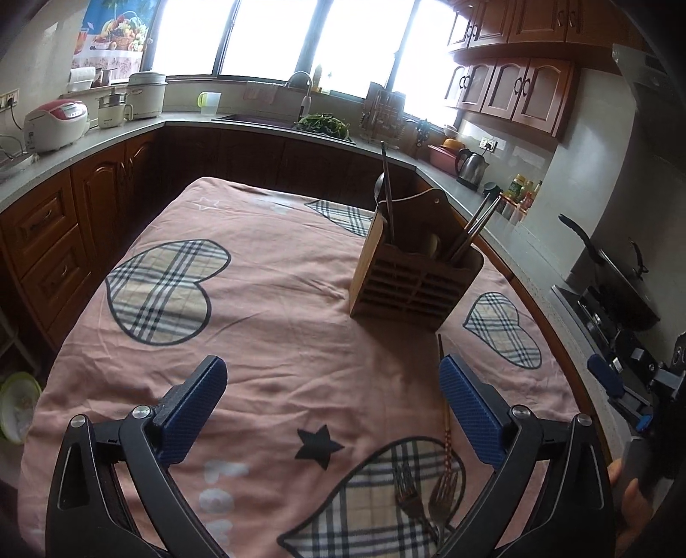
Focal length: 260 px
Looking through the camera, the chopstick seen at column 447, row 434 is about 24 cm away.
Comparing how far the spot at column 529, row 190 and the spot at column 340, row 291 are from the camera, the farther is the spot at column 529, row 190.
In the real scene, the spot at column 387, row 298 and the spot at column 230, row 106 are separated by 184 cm, point to point.
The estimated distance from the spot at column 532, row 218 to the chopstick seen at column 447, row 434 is 100 cm.
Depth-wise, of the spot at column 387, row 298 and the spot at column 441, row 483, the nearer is the spot at column 441, row 483.
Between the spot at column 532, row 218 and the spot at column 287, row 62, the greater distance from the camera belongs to the spot at column 287, row 62.
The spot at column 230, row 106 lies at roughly 146 cm from the camera.
